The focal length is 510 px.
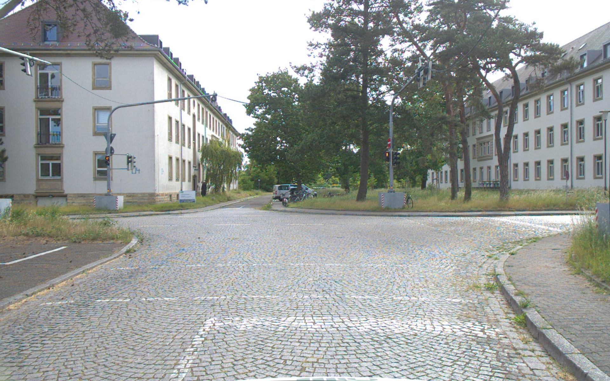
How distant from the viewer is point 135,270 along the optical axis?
32.1ft

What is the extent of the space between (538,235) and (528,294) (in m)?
10.8

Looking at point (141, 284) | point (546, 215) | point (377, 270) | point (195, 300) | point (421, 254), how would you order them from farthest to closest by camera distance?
point (546, 215), point (421, 254), point (377, 270), point (141, 284), point (195, 300)

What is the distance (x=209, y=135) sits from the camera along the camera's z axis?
69.7m

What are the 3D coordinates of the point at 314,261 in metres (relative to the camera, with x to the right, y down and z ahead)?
(0.10, 1.45, 10.53)

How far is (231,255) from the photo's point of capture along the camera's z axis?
11.3 metres

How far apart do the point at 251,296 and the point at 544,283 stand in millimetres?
4420

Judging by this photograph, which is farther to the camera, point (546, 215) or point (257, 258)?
point (546, 215)

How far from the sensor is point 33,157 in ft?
135

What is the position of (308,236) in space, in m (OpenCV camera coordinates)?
(-0.04, 1.44, 15.83)

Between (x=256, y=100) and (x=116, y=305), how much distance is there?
44.3 meters

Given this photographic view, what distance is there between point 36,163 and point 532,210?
121ft

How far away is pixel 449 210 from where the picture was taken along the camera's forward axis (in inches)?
1157

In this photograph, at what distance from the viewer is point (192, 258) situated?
435 inches

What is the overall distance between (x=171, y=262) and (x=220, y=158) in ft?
167

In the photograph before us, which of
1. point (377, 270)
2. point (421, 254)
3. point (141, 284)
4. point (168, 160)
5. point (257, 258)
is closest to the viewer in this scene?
point (141, 284)

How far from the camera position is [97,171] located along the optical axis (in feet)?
137

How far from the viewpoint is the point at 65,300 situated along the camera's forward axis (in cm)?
732

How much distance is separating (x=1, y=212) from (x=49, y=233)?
4625 millimetres

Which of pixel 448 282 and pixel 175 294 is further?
pixel 448 282

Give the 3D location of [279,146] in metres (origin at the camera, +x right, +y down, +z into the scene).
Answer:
(-3.00, -3.78, 50.23)

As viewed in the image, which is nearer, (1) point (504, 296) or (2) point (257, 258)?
(1) point (504, 296)

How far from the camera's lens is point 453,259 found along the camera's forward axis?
11.0m
